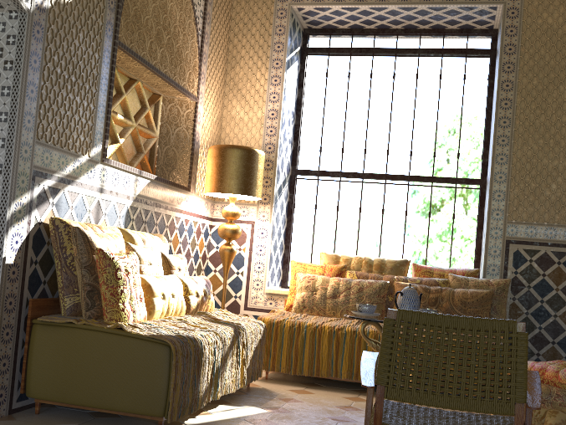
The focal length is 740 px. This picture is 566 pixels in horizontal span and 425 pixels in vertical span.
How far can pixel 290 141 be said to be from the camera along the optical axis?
36.0ft

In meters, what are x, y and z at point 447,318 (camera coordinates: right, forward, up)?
(0.74, 3.34, -0.47)

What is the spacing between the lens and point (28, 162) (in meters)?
5.75

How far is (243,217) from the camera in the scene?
10.3 meters

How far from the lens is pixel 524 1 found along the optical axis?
9732mm

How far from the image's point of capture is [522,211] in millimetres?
9488

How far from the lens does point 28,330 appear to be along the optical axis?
577 centimetres

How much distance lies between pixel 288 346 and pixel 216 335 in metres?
2.27

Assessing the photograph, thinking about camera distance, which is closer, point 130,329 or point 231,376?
point 130,329

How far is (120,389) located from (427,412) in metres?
2.58

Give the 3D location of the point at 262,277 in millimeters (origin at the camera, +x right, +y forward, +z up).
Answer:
(-278, 10129, -890)

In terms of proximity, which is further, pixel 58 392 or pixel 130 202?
pixel 130 202

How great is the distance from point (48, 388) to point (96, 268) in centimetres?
102

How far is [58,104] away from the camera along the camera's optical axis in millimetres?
6125

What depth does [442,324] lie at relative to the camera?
334cm

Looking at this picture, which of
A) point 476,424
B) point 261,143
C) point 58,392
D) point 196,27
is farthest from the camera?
point 261,143

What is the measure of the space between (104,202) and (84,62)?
1.35 metres

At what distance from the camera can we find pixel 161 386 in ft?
18.0

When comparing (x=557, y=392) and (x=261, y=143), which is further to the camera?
(x=261, y=143)

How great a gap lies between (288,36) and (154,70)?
117 inches

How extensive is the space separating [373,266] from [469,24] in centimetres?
379

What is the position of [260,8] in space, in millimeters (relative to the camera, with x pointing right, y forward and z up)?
(-323, 10495, 2860)

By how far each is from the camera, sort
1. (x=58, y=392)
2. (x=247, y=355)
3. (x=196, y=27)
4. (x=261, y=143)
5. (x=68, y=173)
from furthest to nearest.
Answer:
1. (x=261, y=143)
2. (x=196, y=27)
3. (x=247, y=355)
4. (x=68, y=173)
5. (x=58, y=392)
